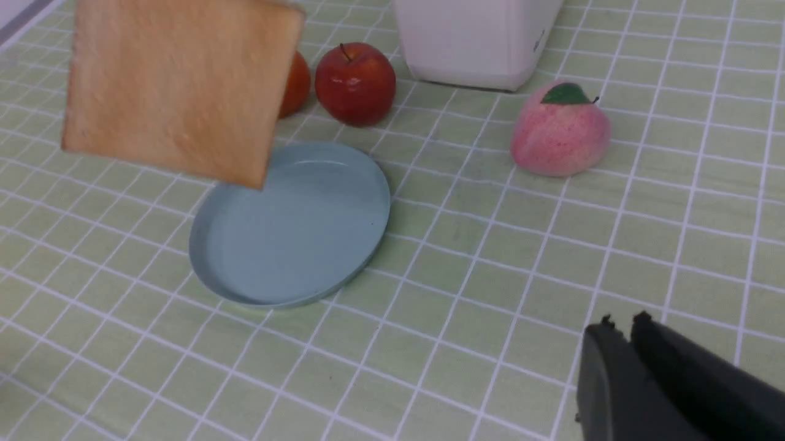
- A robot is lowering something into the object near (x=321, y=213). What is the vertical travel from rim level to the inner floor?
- 1.3 cm.
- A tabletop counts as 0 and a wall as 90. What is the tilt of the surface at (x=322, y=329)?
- 0 degrees.
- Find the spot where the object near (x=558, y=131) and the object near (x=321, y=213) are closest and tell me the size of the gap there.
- 11.3 cm.
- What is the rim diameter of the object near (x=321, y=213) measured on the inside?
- 17.5 cm.
